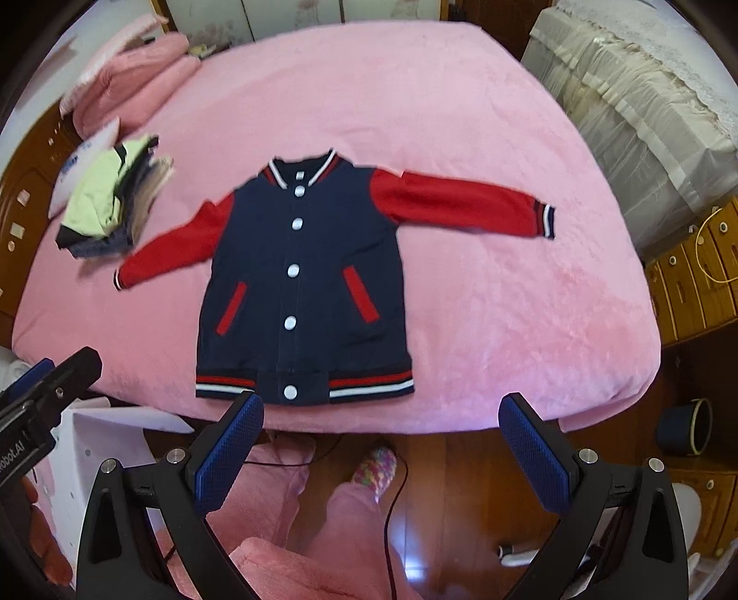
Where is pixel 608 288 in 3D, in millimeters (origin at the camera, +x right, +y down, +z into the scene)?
(508, -53, 460)

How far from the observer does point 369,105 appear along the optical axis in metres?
0.614

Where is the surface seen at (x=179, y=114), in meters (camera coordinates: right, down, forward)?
(-0.679, -0.696, 0.636)

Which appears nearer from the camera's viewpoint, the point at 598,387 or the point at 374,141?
the point at 598,387

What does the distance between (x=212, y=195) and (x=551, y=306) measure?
767mm

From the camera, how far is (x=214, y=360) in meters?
0.453

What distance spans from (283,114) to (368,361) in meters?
0.679

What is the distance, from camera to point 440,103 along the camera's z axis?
2.040ft

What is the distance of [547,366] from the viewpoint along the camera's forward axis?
44.1 centimetres

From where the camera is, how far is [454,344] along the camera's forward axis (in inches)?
18.17

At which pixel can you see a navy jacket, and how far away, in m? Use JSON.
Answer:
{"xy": [300, 282], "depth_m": 0.482}

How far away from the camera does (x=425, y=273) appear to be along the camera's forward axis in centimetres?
49.4

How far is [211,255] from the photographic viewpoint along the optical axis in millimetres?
515

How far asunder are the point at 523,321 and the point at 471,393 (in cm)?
16.2

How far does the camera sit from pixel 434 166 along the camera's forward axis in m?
0.561

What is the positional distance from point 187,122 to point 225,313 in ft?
2.347

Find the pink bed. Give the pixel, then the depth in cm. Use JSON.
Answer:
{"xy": [392, 102], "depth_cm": 61.7}
